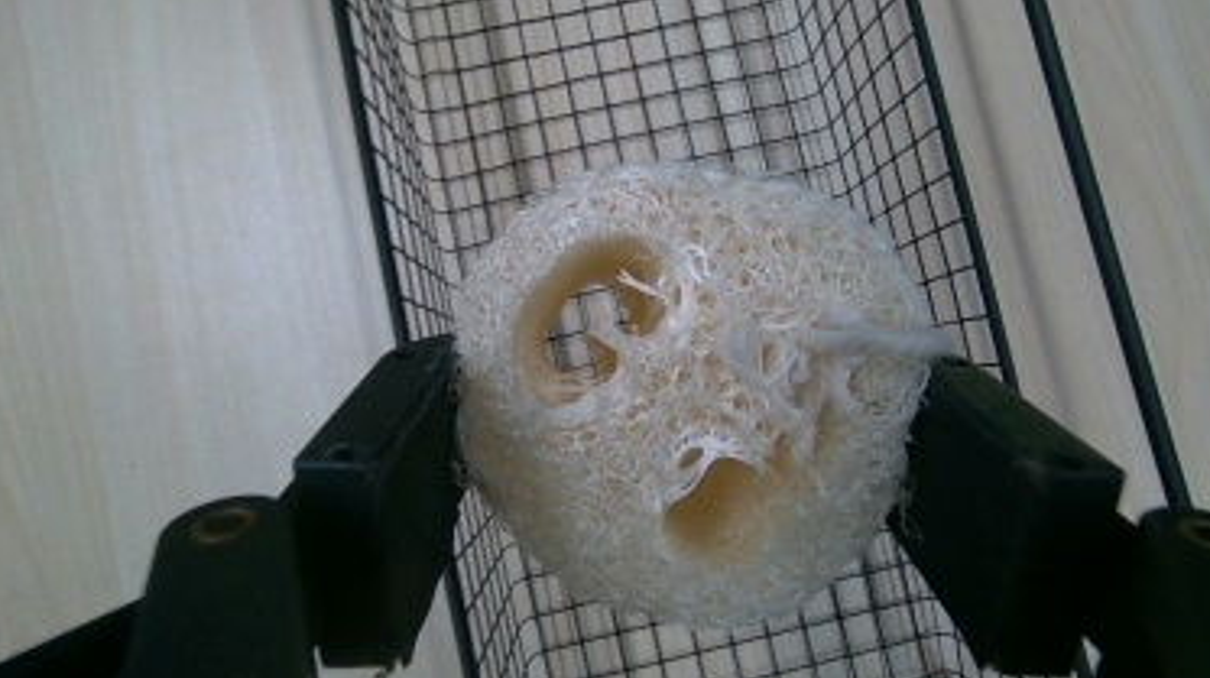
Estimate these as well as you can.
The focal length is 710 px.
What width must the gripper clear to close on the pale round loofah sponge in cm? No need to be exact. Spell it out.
Six centimetres.
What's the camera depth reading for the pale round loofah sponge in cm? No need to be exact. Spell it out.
Eight centimetres.
